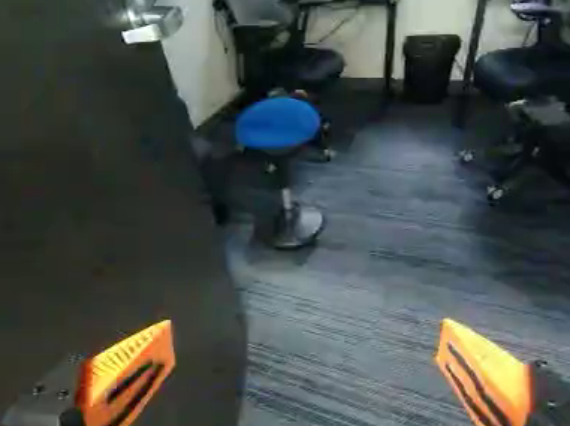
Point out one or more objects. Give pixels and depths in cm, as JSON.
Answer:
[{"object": "blue stool", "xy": [277, 126], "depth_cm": 130.8}, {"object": "bin", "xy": [431, 65], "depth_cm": 245.4}]

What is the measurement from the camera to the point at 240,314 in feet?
3.745

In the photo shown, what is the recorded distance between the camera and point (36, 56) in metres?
0.384

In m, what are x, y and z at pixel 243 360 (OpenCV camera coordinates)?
(-0.136, 0.482, 1.127)

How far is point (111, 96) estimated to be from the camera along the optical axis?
516mm

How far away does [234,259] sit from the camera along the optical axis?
155.8 cm

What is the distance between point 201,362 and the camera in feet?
2.497

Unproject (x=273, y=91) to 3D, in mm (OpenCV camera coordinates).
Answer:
(-61, -636, 1968)

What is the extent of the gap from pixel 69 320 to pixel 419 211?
1551 millimetres

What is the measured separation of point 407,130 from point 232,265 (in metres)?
1.473

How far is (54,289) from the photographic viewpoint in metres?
0.371

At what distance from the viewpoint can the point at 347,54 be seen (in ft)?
9.441

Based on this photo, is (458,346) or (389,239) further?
(389,239)

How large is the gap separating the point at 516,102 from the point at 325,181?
927 mm

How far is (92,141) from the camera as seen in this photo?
461 millimetres

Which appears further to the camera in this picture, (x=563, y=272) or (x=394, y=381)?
(x=563, y=272)

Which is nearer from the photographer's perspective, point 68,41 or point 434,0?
point 68,41

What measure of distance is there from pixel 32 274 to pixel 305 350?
0.965 metres
